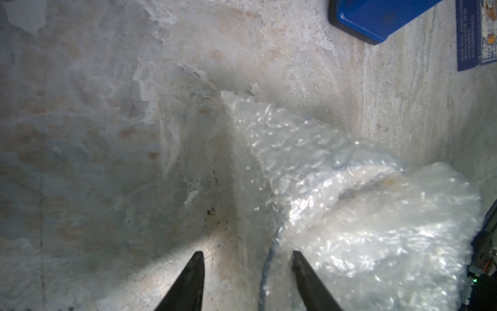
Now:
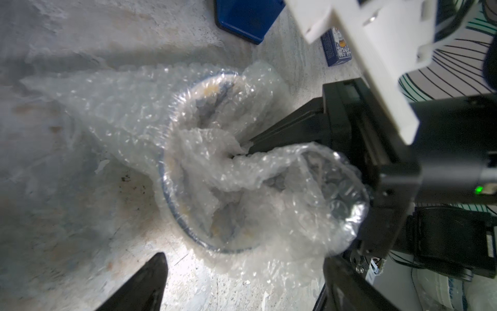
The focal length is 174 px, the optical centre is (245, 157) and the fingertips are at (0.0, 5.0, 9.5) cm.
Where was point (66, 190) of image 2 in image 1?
[158, 221]
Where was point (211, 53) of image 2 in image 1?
[317, 59]
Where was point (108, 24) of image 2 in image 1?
[213, 27]
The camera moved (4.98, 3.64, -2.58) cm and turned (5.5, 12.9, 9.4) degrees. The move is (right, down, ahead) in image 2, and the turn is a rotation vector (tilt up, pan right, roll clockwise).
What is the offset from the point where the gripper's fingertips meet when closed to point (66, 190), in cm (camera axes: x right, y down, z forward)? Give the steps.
Same point in image 1: (158, 221)
Lens distortion: small
Without the rotation = (158, 221) rotated by (-5.5, -12.9, -9.4) degrees = (112, 273)
Shift in y = 273 − 190 = 83 px
Pixels from centre = 273 − 157 = 116 px
Depth = (focal length × move down − pixels from centre × move ahead) ÷ shift = (174 × 3.64 − 116 × (-2.58)) ÷ 83 = (633.36 − (-299.28)) ÷ 83 = 932.64 ÷ 83 = 11.2 cm
Right of the camera = (x − centre x) × depth ÷ focal length = (66 − 245) × 11.2 ÷ 174 = -11.5 cm
Down from the camera = (y − centre y) × depth ÷ focal length = (190 − 157) × 11.2 ÷ 174 = 2.1 cm
Offset = (right, down, depth) − fingertips = (-11.5, 2.1, 11.2) − (0.0, 5.0, 9.5) = (-11.5, -2.9, 1.7) cm
Between the fingers? no
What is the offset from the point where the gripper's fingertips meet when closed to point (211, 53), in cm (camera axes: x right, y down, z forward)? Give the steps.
Same point in image 1: (317, 59)
Lens distortion: small
Without the rotation = (317, 59) rotated by (-5.5, -12.9, -9.4) degrees = (259, 78)
Shift in x = 259 − 211 = 48 px
Pixels from centre = 259 − 245 = 14 px
Depth = (focal length × move right − pixels from centre × move ahead) ÷ shift = (174 × 4.98 − 14 × (-2.58)) ÷ 48 = (866.52 − (-36.12)) ÷ 48 = 902.64 ÷ 48 = 18.8 cm
Right of the camera ≈ -3.7 cm
Down from the camera ≈ -10.5 cm
Offset = (right, down, depth) − fingertips = (-3.7, -10.5, 18.8) − (0.0, 5.0, 9.5) = (-3.7, -15.5, 9.3) cm
Between the fingers? no
